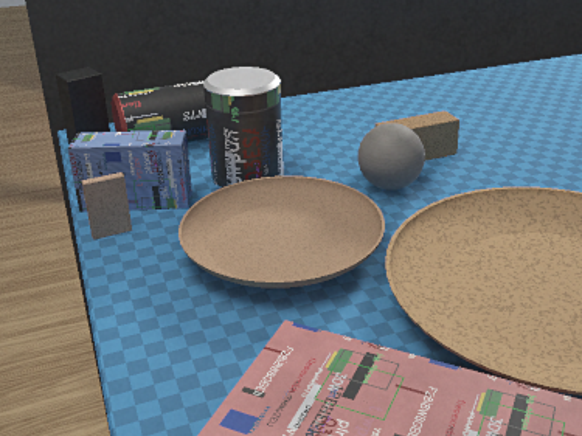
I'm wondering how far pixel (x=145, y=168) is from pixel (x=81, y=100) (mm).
169 mm
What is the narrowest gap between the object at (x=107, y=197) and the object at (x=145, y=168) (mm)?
30 mm
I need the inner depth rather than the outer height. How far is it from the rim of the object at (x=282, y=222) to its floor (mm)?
18 mm
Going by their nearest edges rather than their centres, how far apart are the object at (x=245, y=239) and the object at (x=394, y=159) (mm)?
30 mm
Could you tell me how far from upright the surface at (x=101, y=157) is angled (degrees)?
0 degrees
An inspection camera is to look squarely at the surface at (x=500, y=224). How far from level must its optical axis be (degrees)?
76 degrees
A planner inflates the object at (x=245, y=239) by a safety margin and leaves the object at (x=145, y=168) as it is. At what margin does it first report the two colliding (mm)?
29 mm
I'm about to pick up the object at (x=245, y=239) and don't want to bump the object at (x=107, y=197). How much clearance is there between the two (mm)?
54 mm
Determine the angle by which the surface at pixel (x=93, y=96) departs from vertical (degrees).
0 degrees
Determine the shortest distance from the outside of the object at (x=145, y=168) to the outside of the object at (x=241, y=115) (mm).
23 mm
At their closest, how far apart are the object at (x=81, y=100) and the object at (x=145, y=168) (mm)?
107 mm
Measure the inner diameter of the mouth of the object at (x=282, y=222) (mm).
171 mm
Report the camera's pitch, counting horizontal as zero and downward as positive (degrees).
30 degrees
